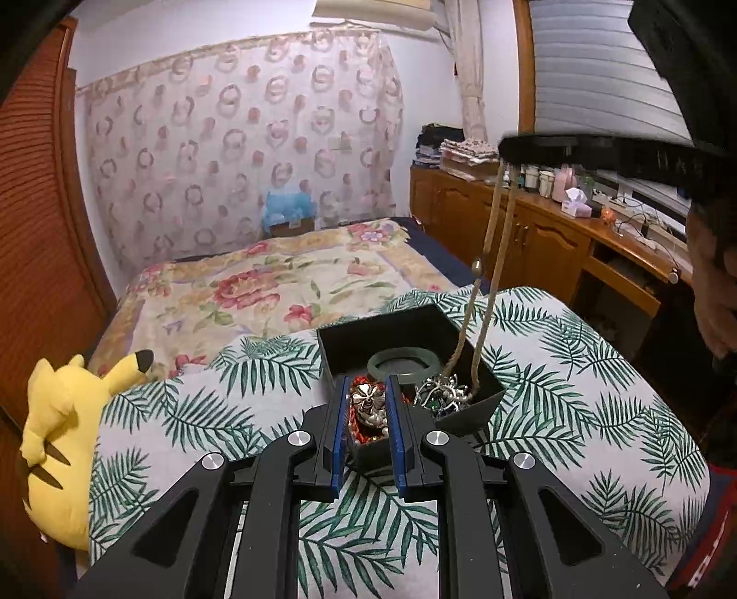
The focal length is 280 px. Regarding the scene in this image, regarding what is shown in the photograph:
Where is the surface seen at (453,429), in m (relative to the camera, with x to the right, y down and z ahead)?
(0.069, 0.094, 0.208)

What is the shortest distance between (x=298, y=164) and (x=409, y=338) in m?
1.86

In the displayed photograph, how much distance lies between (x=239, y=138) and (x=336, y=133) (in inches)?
26.61

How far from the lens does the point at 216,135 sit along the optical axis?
4.535 feet

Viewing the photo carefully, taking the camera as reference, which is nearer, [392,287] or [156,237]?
[392,287]

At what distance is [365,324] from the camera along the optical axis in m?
0.28

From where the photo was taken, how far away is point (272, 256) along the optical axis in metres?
1.19

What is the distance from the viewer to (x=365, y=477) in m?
0.20

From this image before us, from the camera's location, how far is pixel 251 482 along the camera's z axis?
64 mm

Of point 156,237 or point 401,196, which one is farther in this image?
point 401,196

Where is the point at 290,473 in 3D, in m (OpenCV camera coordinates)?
(-0.021, 0.043, 0.066)

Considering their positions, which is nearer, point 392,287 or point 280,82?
point 392,287

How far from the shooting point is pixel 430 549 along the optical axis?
0.15 m

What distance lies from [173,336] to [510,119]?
88.20 inches

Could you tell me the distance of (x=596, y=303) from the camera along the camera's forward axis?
3.903ft

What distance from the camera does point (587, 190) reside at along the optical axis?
3.537 ft

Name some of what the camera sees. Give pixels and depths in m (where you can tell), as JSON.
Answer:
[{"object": "floral bedspread", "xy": [286, 286], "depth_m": 0.998}, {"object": "green bangle", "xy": [403, 365]}, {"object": "yellow plush toy", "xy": [60, 438]}, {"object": "wooden cabinet", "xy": [553, 240], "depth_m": 1.101}, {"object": "beige bead necklace", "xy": [493, 258]}, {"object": "black jewelry box", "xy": [350, 341], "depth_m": 0.281}]

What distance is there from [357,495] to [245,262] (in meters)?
1.16
